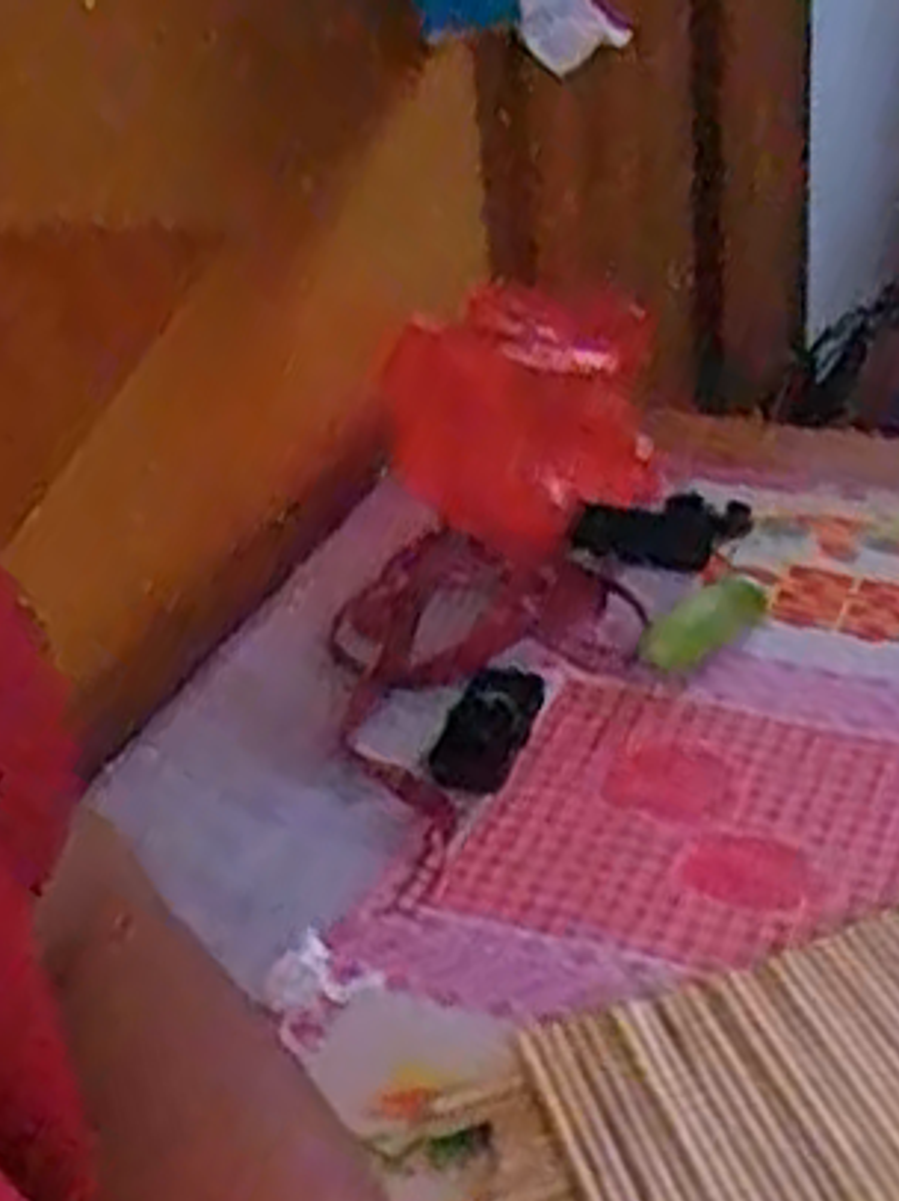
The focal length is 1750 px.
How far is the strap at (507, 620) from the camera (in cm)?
117.5
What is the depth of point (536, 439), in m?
1.197
